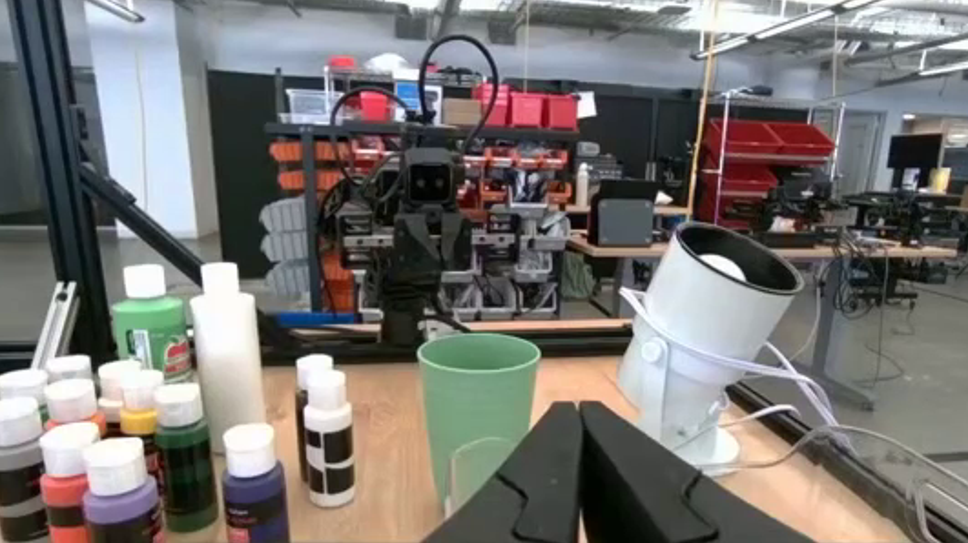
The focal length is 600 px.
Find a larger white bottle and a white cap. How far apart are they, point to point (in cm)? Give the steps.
Larger white bottle: at (228, 359), depth ≈ 49.0 cm
White cap: at (10, 418), depth ≈ 35.6 cm
Offset across the image ≈ 7.3 cm
Depth offset = 49.0 − 35.6 = 13.4 cm
Distance = √(offset across the image² + depth offset²) = √(7.3² + 13.4²) = 15.3 cm
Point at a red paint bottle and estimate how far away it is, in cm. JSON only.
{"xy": [70, 438], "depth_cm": 32.9}
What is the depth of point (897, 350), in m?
3.448
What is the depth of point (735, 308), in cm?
43.9
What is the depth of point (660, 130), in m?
4.485
